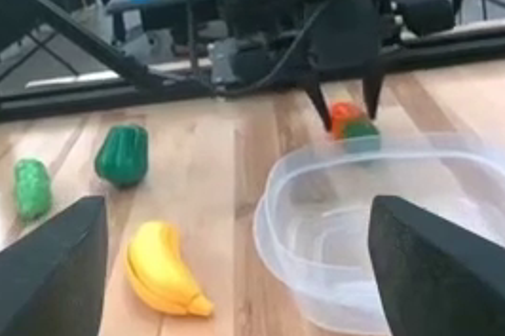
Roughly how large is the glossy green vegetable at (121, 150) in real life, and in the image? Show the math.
Real size ~ 5.5 cm
Endpoints: (121, 126), (121, 186)
Size in the image = 186 - 126 = 60 px
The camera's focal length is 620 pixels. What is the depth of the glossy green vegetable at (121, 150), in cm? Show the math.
Depth = focal length * real size / size in the image = 620 * 5.5 / 60 = 56.8 cm
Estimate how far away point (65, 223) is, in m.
0.093
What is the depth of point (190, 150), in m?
0.615
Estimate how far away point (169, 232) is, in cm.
42.6
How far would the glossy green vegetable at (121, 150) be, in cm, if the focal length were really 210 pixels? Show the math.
Depth = focal length * real size / size in the image = 210 * 5.5 / 60 = 19.2 cm
